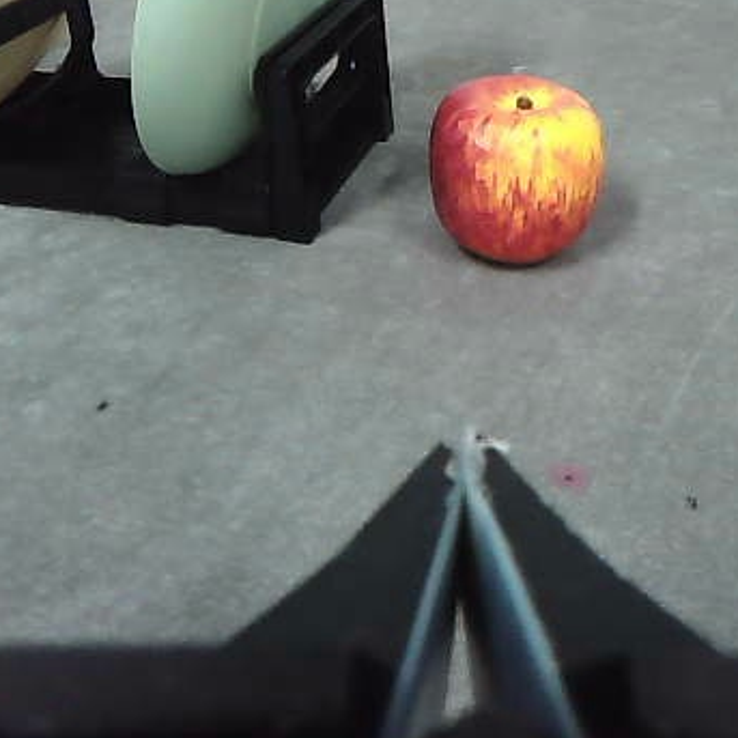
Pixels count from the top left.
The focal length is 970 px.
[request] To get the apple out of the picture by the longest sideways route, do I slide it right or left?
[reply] Left.
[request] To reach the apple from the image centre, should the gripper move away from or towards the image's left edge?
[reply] Away from.
